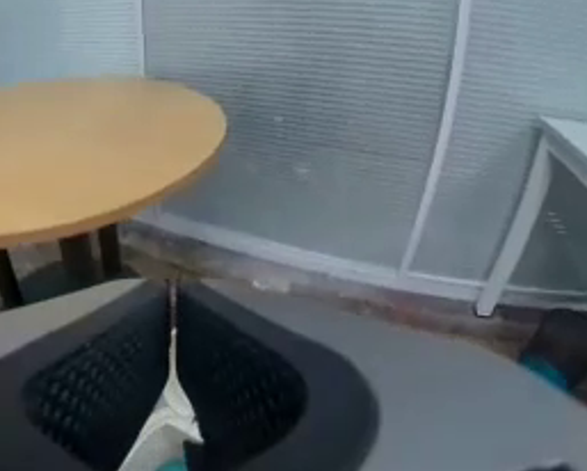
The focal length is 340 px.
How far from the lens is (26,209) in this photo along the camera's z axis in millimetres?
411

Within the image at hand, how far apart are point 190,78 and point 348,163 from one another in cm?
63.9

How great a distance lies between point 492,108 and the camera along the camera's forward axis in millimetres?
1053

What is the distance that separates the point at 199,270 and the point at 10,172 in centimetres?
95.7

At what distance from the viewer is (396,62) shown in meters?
1.014

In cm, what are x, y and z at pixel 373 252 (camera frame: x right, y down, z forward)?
(30.8, 7.1, 145.1)

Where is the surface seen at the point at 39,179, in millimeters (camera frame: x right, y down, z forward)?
(-411, -68, 470)

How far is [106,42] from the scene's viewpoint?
1052 millimetres

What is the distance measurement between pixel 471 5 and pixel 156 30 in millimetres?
1044

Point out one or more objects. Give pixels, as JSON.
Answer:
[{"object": "bin", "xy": [565, 344]}]

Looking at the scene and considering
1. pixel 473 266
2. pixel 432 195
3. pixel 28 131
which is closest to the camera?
pixel 28 131

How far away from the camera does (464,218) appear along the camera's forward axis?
4.260ft

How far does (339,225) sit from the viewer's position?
139.9 centimetres

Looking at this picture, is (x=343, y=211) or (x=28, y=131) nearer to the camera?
(x=28, y=131)

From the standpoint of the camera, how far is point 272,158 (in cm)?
126.7

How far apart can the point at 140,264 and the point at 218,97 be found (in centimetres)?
73.4

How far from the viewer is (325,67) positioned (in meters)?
1.045

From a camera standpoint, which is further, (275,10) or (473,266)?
(473,266)
